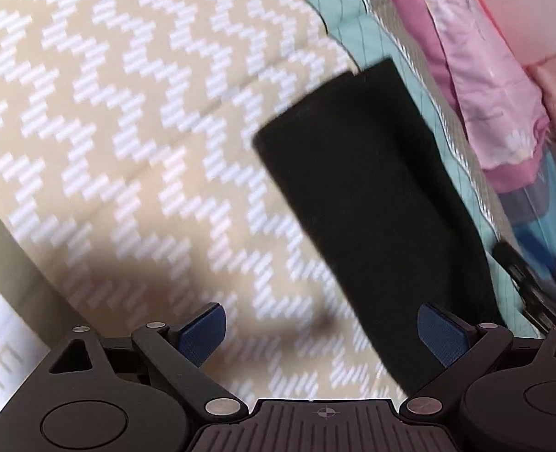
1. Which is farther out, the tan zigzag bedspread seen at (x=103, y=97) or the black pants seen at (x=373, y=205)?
That would be the black pants.
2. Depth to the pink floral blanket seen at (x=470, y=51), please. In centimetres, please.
Looks like 64.0 cm.
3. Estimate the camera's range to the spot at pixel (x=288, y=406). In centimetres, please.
I'd estimate 6.3 cm.
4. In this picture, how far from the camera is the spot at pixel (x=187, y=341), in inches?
The depth is 4.4 in.
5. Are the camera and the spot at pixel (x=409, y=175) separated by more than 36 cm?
no
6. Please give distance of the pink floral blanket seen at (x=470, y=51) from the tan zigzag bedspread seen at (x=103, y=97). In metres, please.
Roughly 0.806 m.
